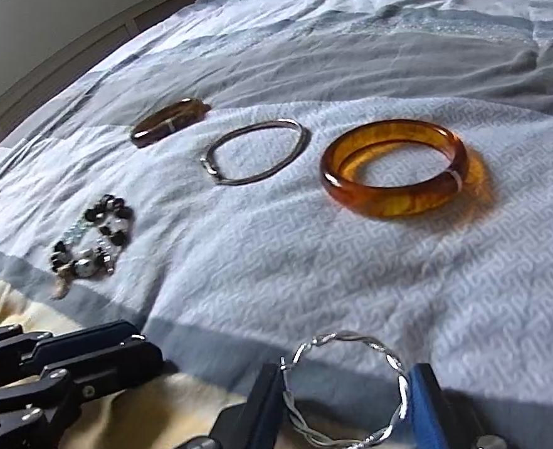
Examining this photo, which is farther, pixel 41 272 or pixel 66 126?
pixel 66 126

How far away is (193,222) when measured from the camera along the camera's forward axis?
0.210 meters

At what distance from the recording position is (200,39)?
0.578m

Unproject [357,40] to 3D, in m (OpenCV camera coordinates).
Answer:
(0.072, -0.187, 0.349)

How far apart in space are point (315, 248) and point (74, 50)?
1.604 metres

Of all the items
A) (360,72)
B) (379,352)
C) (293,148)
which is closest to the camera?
(379,352)

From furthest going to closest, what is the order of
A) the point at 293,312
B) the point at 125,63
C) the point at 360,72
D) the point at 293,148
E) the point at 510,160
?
the point at 125,63 > the point at 360,72 > the point at 293,148 > the point at 510,160 > the point at 293,312

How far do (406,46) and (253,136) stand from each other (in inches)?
6.79

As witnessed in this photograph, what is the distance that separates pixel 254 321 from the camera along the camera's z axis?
14.7cm

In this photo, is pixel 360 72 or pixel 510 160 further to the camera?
pixel 360 72

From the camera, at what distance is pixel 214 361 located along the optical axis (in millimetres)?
140

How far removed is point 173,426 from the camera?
0.124 metres

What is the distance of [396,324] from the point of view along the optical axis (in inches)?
4.99

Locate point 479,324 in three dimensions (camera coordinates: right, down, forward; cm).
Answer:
(6.9, 3.3, 11.5)

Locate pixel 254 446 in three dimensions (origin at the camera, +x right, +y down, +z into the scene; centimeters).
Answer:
(-0.7, 5.0, 7.8)

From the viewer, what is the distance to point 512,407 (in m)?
0.090

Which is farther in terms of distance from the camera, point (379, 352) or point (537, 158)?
point (537, 158)

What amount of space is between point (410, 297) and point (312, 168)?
10.1 centimetres

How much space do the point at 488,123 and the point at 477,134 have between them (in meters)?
0.014

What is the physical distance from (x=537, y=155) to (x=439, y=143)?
0.176ft

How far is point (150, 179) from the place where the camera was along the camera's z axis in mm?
263

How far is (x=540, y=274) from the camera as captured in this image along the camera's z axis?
119 millimetres

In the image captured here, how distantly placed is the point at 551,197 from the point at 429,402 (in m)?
0.120
